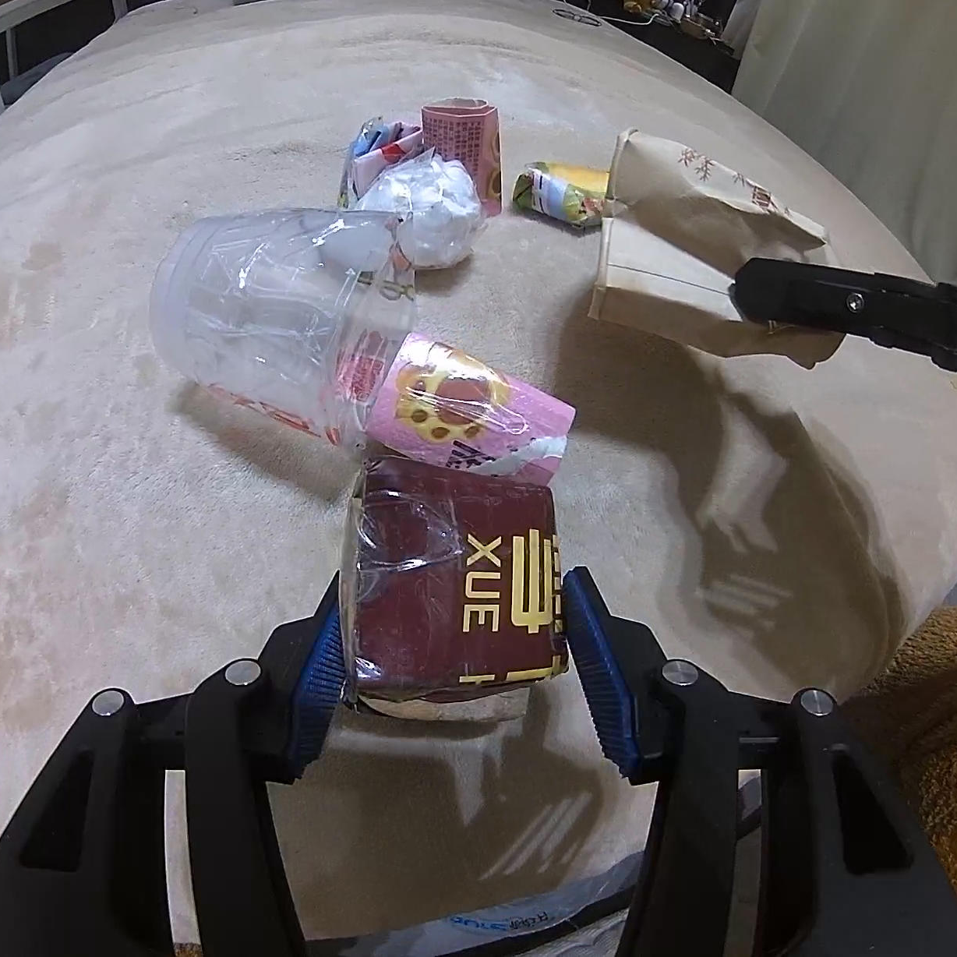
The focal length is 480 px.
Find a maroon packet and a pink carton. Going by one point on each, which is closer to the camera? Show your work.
Maroon packet: pixel (452, 575), depth ≈ 10.2 cm
Pink carton: pixel (447, 410), depth ≈ 15.0 cm
Compare the depths: 10.2 < 15.0
Closer: maroon packet
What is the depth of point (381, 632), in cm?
9.4
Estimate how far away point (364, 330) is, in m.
0.124
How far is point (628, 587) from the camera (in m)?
0.163
